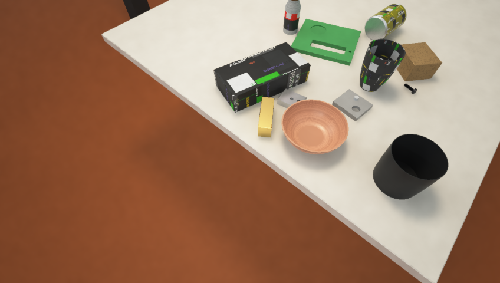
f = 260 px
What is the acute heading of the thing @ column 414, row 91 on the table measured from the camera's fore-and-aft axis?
about 32 degrees
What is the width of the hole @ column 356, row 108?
about 0.8 inches
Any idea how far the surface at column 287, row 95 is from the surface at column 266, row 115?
about 4.0 inches
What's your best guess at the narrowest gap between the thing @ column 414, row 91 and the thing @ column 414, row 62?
about 0.7 inches
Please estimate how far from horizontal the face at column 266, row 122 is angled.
about 0 degrees
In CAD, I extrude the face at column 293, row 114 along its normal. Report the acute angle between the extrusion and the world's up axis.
about 57 degrees
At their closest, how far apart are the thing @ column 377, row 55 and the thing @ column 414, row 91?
about 2.3 inches
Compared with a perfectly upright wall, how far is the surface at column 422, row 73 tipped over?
about 0 degrees
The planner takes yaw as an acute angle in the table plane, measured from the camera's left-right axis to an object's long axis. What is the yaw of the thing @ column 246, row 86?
about 30 degrees
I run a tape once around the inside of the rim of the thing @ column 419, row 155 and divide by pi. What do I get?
about 3.7 inches
